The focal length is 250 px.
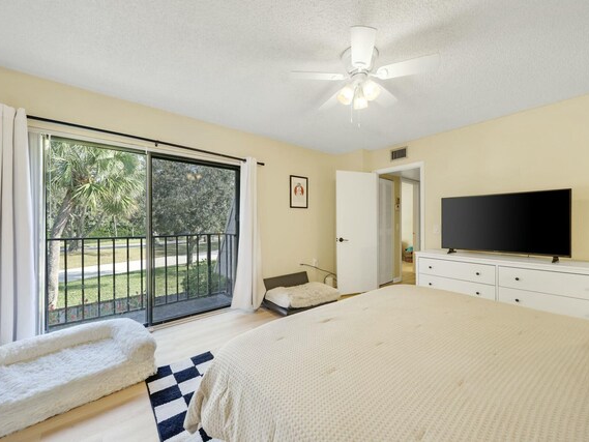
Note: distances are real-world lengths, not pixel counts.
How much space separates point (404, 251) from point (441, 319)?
5826mm

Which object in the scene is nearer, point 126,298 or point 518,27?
point 518,27

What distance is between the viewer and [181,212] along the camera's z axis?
3356 millimetres

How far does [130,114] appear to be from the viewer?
2643 millimetres

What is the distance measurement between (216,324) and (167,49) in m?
2.64

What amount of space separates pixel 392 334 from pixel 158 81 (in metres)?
2.58

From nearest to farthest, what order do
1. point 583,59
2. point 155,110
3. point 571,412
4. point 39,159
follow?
point 571,412
point 583,59
point 39,159
point 155,110

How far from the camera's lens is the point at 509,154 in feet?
9.02

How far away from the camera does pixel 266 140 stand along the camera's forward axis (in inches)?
144

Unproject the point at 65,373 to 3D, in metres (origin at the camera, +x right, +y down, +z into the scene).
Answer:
(-1.49, 0.99, 1.72)

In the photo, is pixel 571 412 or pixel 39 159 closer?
pixel 571 412

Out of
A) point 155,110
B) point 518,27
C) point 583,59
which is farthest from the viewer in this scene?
point 155,110

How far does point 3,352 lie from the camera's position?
5.84ft

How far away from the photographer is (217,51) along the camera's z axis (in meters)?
1.80

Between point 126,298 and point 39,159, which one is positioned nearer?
point 39,159

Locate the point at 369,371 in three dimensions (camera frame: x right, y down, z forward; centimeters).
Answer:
(27, 55, 92)

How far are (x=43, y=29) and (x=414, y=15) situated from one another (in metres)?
2.26

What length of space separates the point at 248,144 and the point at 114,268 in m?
2.32

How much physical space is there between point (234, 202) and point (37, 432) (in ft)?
8.57

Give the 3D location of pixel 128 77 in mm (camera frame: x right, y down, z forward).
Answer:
(-1365, -1190, 2161)

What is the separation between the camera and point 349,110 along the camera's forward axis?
107 inches

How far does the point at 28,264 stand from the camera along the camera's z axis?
205 cm

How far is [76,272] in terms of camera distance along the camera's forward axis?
3104 millimetres
